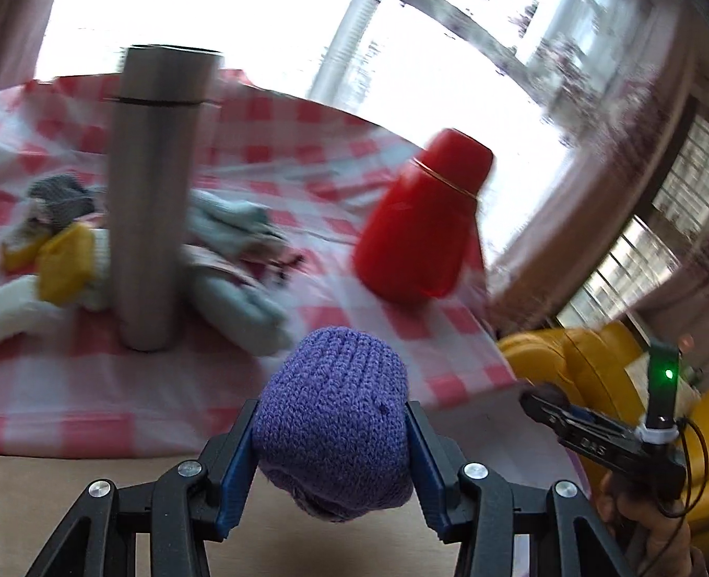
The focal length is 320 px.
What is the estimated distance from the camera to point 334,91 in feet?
2.28

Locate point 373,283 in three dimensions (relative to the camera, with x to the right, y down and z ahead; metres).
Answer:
(0.024, -0.006, 0.413)

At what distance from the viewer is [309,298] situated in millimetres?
354

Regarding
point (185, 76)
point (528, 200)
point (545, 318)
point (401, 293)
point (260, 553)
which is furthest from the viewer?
point (545, 318)

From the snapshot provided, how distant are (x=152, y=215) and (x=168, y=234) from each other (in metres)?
0.02

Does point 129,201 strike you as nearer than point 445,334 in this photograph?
Yes

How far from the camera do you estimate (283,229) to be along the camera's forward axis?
1.480 feet

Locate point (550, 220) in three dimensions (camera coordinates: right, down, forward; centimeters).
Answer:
(79.9, -29.6, 111.9)

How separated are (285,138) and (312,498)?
65.6 cm

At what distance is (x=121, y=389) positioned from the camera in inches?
7.20

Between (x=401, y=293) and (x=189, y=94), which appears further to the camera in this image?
(x=401, y=293)

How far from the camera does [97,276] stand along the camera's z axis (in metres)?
0.19

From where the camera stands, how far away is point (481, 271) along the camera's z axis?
0.50 meters

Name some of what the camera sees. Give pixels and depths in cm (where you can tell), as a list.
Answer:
- steel flask (154, 194): 14.7 cm
- beige cushion (50, 502)

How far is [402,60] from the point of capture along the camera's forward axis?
26.23 inches

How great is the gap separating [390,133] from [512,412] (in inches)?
24.55

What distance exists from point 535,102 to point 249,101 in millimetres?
911

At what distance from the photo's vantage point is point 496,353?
17.15 inches
